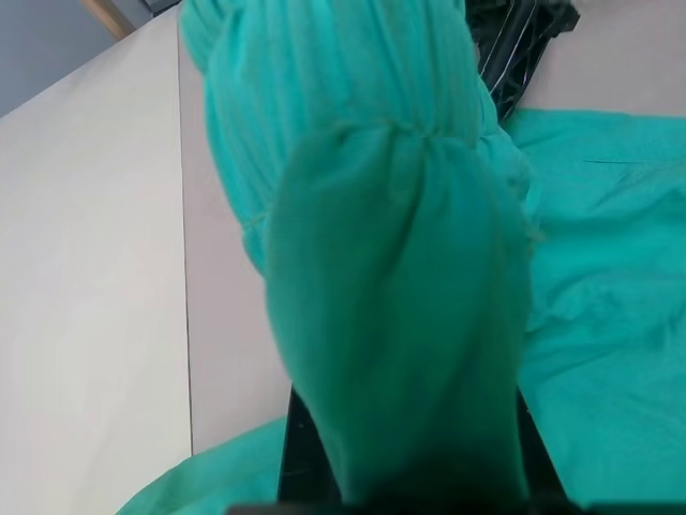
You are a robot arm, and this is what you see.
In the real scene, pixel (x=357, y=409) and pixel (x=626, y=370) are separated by 0.163 m, point to point.
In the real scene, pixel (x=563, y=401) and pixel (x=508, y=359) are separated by 0.128 m, point to point.
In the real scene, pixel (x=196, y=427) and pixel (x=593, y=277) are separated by 0.231 m, point to point.
